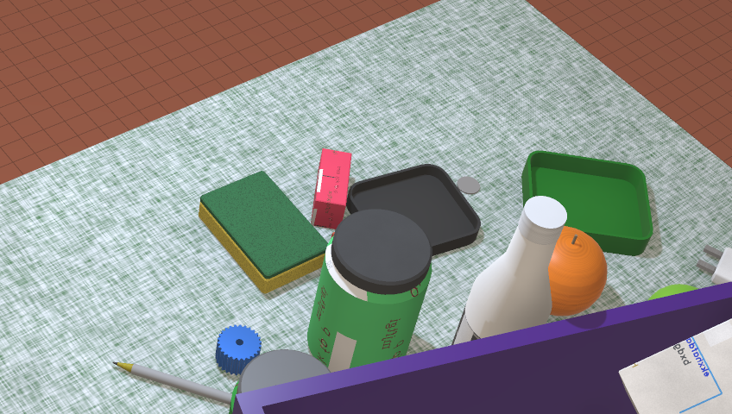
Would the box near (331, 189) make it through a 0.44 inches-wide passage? No
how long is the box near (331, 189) ~2.8 inches
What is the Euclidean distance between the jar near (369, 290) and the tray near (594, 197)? ~13.8 inches
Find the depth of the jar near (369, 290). ~39.2 inches
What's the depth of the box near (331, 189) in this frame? ~46.2 inches
